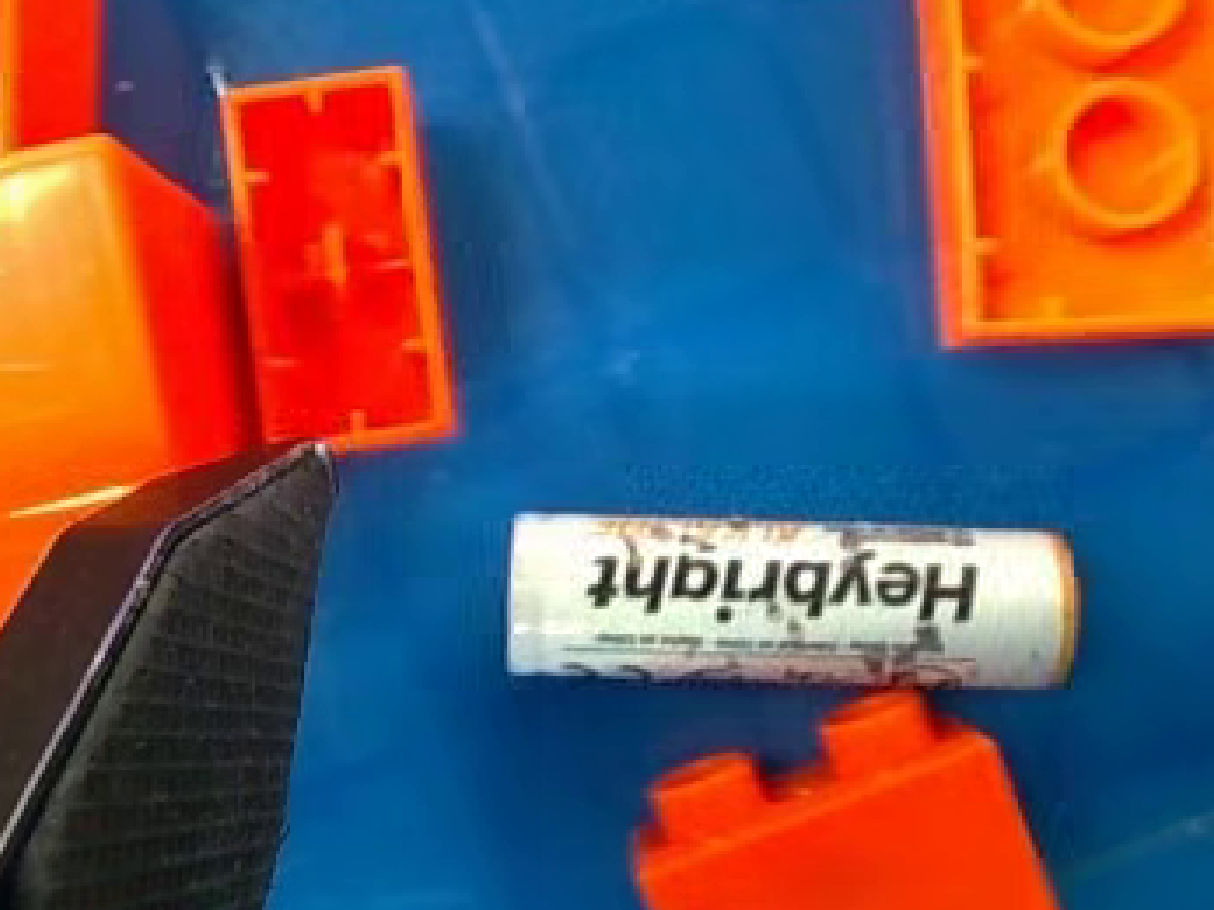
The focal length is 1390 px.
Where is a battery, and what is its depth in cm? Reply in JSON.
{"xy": [613, 600], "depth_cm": 11.7}
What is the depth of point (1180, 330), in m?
0.121
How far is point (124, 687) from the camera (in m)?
0.067
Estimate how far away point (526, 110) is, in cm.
12.9
